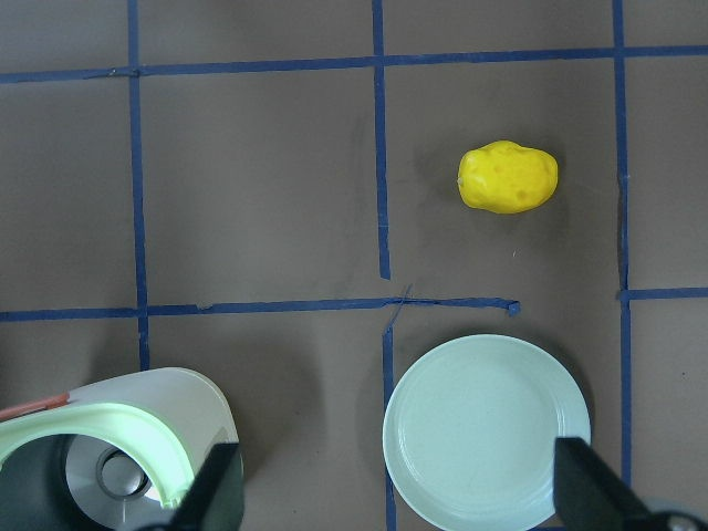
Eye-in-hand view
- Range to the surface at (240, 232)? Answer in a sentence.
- The image puts the surface at (240, 232) at a depth of 514 millimeters.
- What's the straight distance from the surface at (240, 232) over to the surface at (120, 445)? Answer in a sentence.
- The surface at (120, 445) lies at a distance from the surface at (240, 232) of about 234 millimeters.
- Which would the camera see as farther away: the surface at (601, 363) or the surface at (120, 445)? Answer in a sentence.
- Between the surface at (601, 363) and the surface at (120, 445), the greater distance from the camera belongs to the surface at (601, 363).
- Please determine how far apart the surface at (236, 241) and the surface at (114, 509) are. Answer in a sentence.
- Measured in 3D, the distance from the surface at (236, 241) to the surface at (114, 509) is 280 millimeters.
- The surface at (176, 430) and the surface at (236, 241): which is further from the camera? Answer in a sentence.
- Ranking the surface at (176, 430) and the surface at (236, 241) by depth, the farther comes out as the surface at (236, 241).
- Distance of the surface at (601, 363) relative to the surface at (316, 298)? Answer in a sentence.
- The 3D distance between the surface at (316, 298) and the surface at (601, 363) comes to 292 millimeters.
